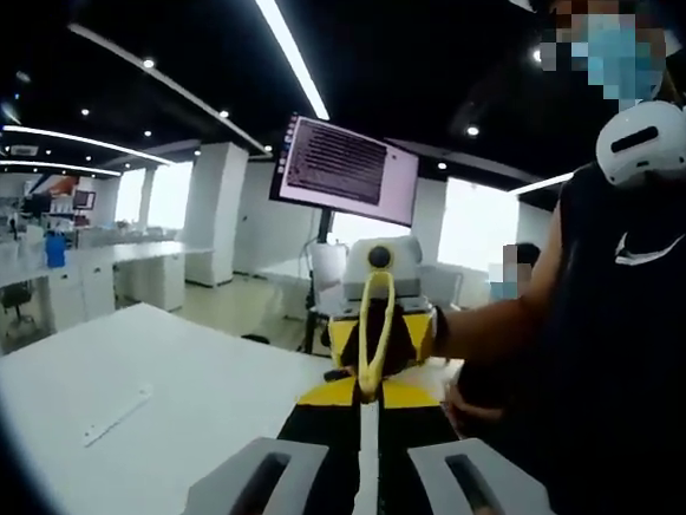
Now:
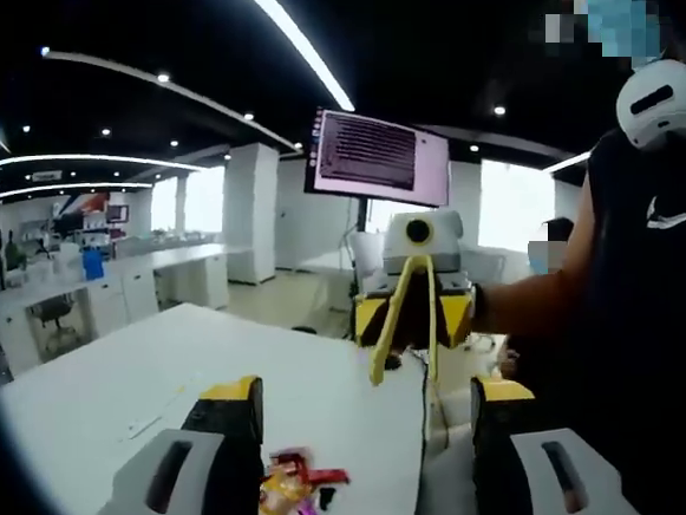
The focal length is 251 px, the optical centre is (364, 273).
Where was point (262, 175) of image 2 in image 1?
[229, 175]
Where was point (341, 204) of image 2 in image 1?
[305, 214]
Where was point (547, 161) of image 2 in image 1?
[514, 183]
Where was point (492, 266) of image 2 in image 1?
[450, 283]
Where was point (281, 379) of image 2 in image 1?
[234, 391]
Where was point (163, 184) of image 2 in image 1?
[131, 174]
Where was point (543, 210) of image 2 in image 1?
[505, 233]
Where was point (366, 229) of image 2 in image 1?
[327, 241]
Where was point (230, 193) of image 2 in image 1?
[196, 190]
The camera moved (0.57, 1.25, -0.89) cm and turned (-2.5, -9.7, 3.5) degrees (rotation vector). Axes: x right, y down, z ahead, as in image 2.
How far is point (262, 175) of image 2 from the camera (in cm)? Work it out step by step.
Same point in image 1: (229, 175)
Lens distortion: too large to triangulate
Depth ≈ 407.1 cm
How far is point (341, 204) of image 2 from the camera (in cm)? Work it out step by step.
Same point in image 1: (305, 214)
Lens distortion: small
Without the rotation = (305, 214) rotated by (2.5, 9.7, -3.5) degrees = (344, 206)
Parallax in x = 344 − 341 = 3 px, too small to triangulate
Depth ≈ 483.4 cm
